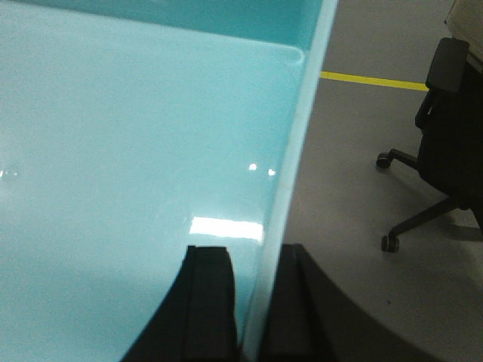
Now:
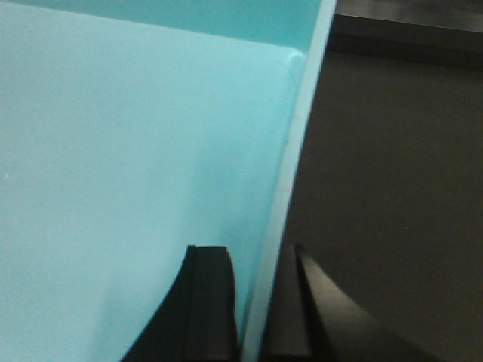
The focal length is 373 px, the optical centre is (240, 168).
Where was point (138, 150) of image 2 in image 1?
[158, 121]
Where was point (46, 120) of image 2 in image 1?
[71, 93]
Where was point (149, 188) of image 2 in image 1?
[169, 156]
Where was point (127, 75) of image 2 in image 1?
[146, 51]
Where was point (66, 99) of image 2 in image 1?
[89, 74]
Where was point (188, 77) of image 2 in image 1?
[204, 53]
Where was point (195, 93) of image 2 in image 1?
[211, 68]
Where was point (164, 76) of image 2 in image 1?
[181, 52]
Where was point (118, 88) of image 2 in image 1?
[139, 64]
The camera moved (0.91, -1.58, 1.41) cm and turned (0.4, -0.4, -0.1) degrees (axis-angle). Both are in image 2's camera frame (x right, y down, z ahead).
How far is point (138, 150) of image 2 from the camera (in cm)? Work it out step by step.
Match in image 1: (158, 121)
Lens distortion: small
Corrected for the turn = (158, 121) rotated by (-0.4, 0.4, 0.1) degrees = (161, 124)
Disparity in y = 124 - 150 = -26 px
Pixels from centre = 124 - 168 = -44 px
Depth = (focal length * move down - pixels from centre * move ahead) / disparity = (373 * (-1.58) - (-44) * 1.41) / (-26) = (-589.34 - (-62.04)) / (-26) = -527.3 / (-26) = 20.3 cm
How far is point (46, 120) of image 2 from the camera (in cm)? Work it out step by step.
Match in image 1: (71, 93)
Lens distortion: small
Corrected for the turn = (71, 93) rotated by (-0.4, 0.4, 0.1) degrees = (74, 96)
Disparity in x = 74 - 46 = 28 px
Pixels from centre = 74 - 240 = -166 px
Depth = (focal length * move right - pixels from centre * move ahead) / disparity = (373 * 0.91 - (-166) * 1.41) / 28 = (339.43 - (-234.06)) / 28 = 573.49 / 28 = 20.5 cm
